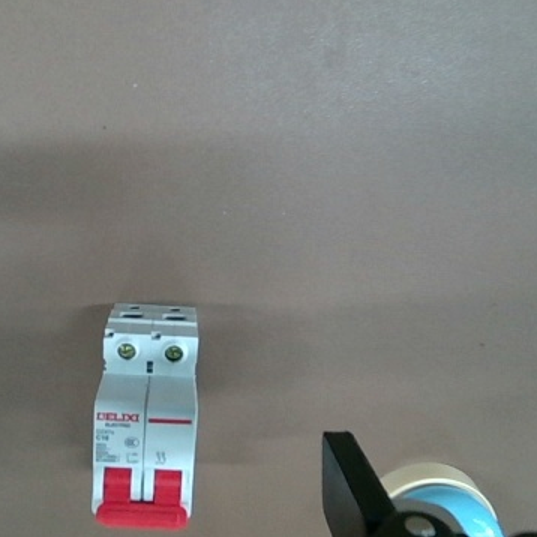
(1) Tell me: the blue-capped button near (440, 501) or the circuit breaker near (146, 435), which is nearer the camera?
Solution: the circuit breaker
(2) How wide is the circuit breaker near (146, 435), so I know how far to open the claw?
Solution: approx. 3.6 cm
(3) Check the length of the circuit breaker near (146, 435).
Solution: approx. 8.6 cm
